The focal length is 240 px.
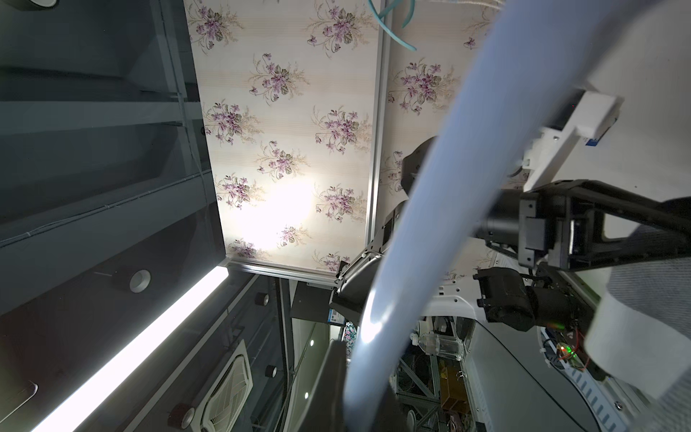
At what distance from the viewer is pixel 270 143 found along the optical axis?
2.469ft

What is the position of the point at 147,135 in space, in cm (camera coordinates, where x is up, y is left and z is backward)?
(73.0, 197.6, -238.2)

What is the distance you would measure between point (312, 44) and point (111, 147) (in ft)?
7.931

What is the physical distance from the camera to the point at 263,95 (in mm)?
707

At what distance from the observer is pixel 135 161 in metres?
2.296

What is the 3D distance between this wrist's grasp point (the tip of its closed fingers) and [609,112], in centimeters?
26.5

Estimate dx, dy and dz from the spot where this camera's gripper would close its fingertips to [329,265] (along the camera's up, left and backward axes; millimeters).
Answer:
(-116, 66, -765)

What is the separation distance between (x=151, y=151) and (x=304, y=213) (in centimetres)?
253.1

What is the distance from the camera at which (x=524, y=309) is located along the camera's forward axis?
0.397 metres

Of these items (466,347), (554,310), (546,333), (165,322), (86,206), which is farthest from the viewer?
(86,206)

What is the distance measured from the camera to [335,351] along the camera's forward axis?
0.259ft

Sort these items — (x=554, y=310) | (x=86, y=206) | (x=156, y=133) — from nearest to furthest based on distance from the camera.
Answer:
1. (x=554, y=310)
2. (x=86, y=206)
3. (x=156, y=133)

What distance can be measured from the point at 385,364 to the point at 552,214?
8.92 inches

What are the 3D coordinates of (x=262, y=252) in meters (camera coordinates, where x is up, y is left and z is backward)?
(-0.131, 0.317, -0.898)

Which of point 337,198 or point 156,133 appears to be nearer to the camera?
point 337,198

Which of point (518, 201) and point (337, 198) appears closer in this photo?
point (518, 201)

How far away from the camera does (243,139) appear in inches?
30.07

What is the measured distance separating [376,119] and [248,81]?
1.280 feet

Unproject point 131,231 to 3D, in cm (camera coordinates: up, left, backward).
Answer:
(-12.2, 166.6, -185.7)

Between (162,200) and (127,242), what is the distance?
422 mm

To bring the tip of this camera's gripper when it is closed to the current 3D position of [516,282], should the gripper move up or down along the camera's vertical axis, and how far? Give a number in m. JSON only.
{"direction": "down", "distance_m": 0.062}

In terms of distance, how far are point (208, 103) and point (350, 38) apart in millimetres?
465

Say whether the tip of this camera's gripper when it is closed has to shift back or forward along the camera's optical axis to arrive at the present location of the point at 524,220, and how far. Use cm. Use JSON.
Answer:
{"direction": "forward", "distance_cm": 12.3}

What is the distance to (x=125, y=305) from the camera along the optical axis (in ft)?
6.728

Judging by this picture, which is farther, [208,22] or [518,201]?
[208,22]

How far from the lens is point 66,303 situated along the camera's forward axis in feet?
5.416

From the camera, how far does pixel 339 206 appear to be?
0.779 m
